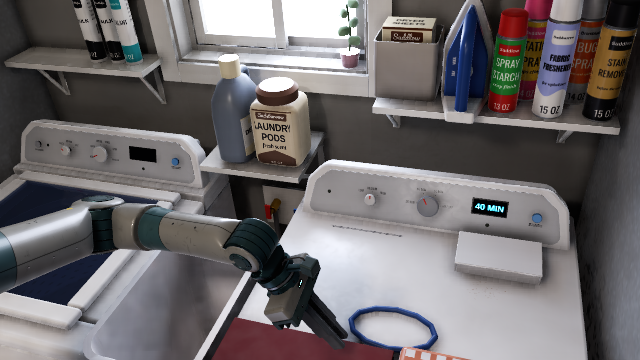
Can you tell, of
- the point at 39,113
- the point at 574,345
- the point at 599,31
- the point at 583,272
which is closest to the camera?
the point at 574,345

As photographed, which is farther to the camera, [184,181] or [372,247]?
[184,181]

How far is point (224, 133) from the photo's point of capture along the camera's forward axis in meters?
1.45

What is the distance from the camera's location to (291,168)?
4.843 feet

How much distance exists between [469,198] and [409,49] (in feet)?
1.23

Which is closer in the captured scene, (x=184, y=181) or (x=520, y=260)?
(x=520, y=260)

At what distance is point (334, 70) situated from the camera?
150.3cm

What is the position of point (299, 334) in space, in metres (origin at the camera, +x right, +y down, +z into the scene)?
(-0.040, 0.303, 1.060)

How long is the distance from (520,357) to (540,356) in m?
0.04

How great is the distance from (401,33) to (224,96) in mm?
482

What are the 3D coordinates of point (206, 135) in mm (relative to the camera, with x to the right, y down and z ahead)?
(-374, -147, 1778)

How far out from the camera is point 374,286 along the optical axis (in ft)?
3.87

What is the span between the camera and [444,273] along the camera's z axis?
1.20 m

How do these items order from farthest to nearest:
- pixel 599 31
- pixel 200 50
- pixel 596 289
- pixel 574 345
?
pixel 200 50 → pixel 596 289 → pixel 599 31 → pixel 574 345

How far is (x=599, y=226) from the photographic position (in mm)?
1267

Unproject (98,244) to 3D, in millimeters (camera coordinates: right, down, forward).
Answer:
(-404, 118, 985)

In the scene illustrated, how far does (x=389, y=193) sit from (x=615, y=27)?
0.59 m

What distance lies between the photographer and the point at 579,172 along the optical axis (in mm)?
1455

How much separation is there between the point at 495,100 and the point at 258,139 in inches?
23.91

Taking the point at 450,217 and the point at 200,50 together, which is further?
the point at 200,50

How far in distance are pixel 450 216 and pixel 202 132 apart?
2.899ft

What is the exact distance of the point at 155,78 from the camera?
1.70m

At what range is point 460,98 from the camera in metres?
1.17
